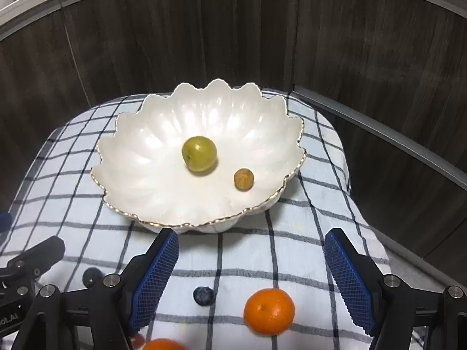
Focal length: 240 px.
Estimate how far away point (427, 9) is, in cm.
29.6
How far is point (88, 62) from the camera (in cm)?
51.8
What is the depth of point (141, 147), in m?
0.36
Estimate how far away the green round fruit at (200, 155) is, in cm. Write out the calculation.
Actual size ≈ 4.7 cm
Edges: (183, 158), (217, 153)
Apparent size = √((217 - 183)² + (158 - 153)²) = 34 px
Distance from the camera = focal length × actual size / apparent size = 240 × 4.7 / 34 = 33.2 cm
